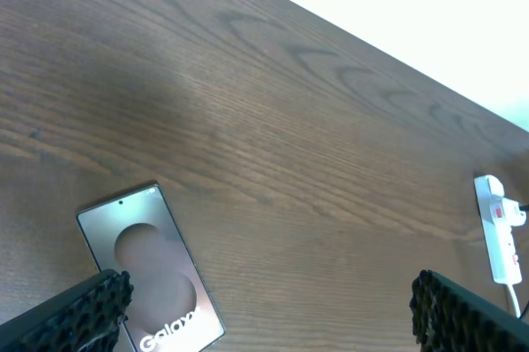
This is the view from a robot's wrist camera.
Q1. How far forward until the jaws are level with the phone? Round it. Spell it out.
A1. Six inches

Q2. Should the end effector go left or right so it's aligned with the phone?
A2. Left

